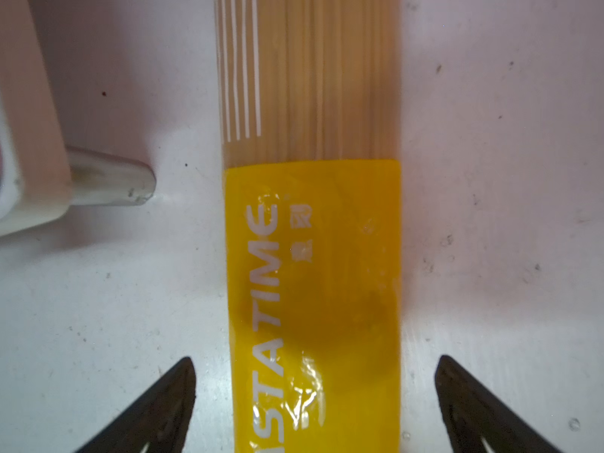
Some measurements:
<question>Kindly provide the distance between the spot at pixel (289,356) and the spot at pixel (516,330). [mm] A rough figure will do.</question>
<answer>109 mm</answer>
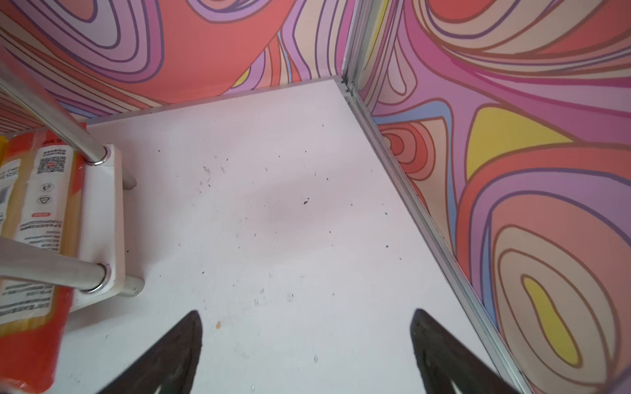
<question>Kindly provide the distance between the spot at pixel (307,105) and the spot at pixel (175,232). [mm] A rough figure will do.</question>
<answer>329 mm</answer>
